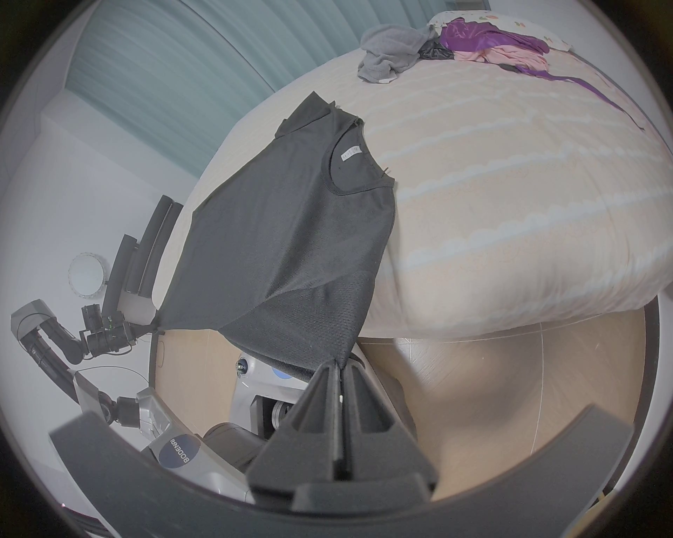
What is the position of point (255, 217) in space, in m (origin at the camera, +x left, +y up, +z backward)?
(0.142, 0.090, -0.296)

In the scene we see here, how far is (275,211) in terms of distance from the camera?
0.268 m

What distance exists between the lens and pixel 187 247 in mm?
451

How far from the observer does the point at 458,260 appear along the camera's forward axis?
139mm

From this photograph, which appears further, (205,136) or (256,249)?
(205,136)

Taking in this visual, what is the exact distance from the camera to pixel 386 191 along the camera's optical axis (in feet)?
0.613

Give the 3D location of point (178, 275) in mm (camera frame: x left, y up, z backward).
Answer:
(457, -18, -424)

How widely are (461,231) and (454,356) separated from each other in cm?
47.9

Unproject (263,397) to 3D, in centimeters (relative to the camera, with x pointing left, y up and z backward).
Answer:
(19.4, -34.2, -40.1)

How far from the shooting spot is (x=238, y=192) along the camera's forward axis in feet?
1.240

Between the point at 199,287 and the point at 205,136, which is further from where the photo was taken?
the point at 205,136

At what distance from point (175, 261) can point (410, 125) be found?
31.08 inches

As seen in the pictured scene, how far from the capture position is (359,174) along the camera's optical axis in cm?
20.6

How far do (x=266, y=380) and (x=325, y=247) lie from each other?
0.376m

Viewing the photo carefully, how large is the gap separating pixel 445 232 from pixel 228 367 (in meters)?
1.133

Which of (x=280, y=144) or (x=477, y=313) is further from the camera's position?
(x=280, y=144)

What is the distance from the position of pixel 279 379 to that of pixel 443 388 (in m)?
0.461

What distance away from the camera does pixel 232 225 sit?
33.3cm

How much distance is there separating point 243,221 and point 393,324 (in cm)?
30.9

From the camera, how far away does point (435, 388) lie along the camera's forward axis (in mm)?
441

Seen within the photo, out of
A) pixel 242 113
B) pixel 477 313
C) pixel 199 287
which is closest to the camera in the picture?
pixel 477 313

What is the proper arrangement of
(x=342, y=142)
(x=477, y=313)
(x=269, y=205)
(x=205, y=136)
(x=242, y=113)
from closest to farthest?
(x=477, y=313)
(x=342, y=142)
(x=269, y=205)
(x=242, y=113)
(x=205, y=136)

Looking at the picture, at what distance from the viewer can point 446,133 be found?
0.598 ft
